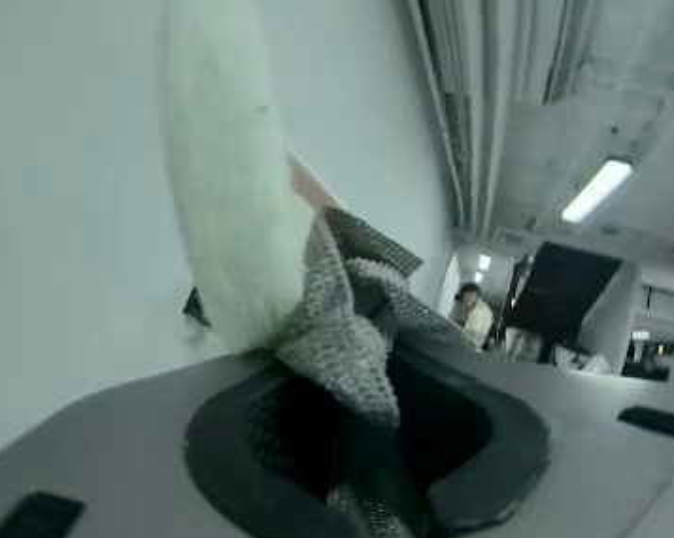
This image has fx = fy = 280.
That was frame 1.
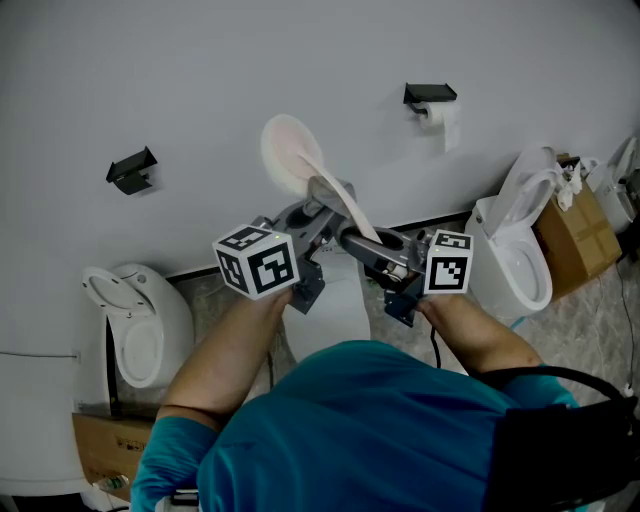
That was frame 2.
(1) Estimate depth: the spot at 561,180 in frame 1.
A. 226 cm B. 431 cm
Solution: A
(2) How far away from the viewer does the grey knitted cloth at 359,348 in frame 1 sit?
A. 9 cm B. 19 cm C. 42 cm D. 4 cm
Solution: A
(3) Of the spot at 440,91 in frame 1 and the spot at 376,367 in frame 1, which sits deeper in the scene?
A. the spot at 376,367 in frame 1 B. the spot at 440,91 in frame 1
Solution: B
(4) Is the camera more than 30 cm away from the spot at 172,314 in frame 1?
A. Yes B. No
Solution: A
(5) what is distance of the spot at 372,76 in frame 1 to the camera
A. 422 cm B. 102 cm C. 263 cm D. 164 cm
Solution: B
